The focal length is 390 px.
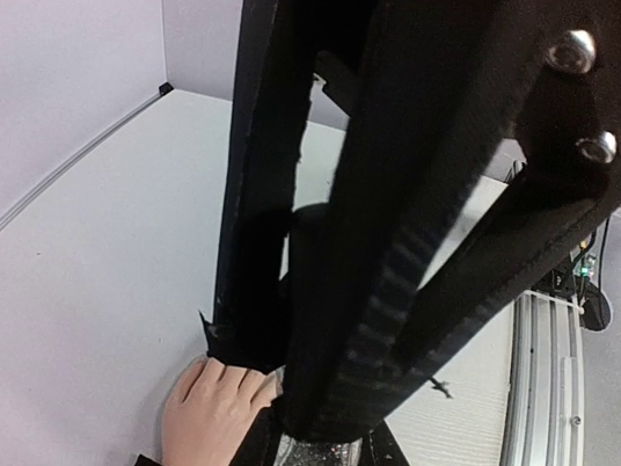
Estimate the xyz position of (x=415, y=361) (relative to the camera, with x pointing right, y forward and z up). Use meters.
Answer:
(0.016, 0.057, -0.020)

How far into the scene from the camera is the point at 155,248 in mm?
475

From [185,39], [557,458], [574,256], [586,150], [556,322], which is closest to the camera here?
[586,150]

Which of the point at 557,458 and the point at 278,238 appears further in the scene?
the point at 557,458

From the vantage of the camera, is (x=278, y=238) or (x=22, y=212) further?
(x=22, y=212)

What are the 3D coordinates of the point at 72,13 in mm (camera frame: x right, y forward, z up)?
(-391, 493, 351)

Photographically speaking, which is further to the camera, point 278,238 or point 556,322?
point 556,322

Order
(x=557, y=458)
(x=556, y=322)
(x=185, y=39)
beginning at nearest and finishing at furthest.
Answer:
(x=557, y=458)
(x=556, y=322)
(x=185, y=39)

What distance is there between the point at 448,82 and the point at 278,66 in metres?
0.037

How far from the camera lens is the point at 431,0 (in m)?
0.033

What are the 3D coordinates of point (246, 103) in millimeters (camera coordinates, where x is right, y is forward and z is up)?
(-12, 67, 23)

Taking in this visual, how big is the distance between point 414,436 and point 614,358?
300mm

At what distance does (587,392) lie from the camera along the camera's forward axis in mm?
359

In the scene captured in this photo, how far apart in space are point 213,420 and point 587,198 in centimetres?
32.8

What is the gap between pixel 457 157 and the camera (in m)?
0.037

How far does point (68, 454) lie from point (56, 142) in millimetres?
503

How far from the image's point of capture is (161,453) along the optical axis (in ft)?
1.009

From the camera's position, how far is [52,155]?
57.2 centimetres

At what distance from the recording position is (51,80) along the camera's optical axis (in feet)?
1.678

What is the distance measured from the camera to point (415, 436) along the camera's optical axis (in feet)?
1.112

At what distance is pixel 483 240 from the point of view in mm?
64

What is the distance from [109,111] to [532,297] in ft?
2.553

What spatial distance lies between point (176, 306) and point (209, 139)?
0.334 m
